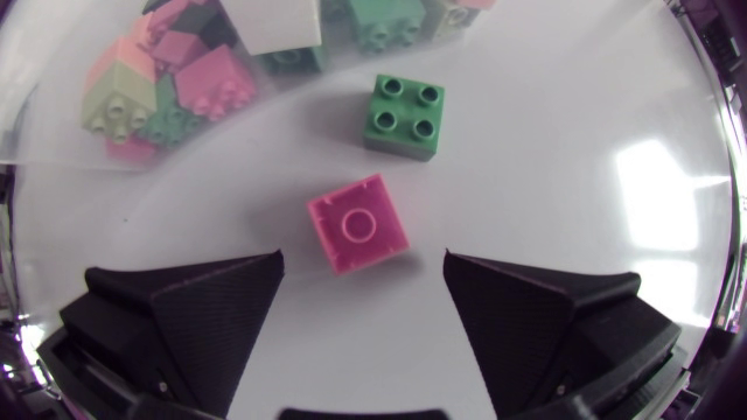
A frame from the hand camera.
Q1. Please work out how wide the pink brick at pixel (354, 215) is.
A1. 1.2 inches

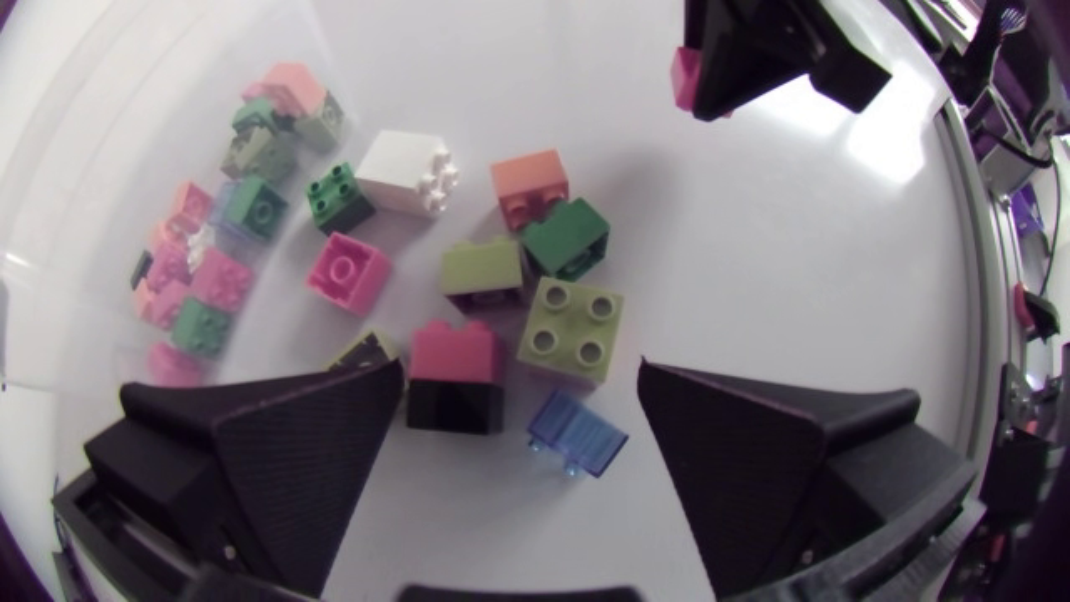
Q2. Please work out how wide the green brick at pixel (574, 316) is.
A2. 1.2 inches

